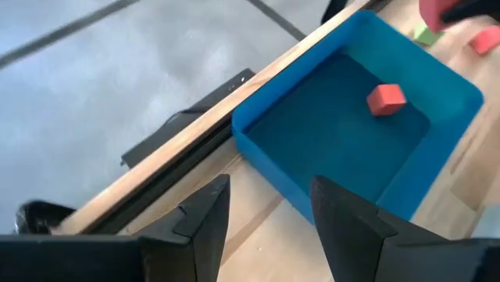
Measured in real life, the narrower of the red block @ (386,100) and the blue rectangular bin @ (308,131) is the red block.
Compared with the blue rectangular bin @ (308,131), the red block @ (386,100) sits to the right in the photo.
The yellow-green block @ (426,37), when compared with the blue rectangular bin @ (308,131) in the photo, sits on the right.
Looking at the image, the yellow-green block @ (426,37) is positioned relative to the red block @ (386,100) in this vertical direction: up.
In this shot, the vertical image direction of the yellow-green block @ (426,37) with respect to the blue rectangular bin @ (308,131) is up.
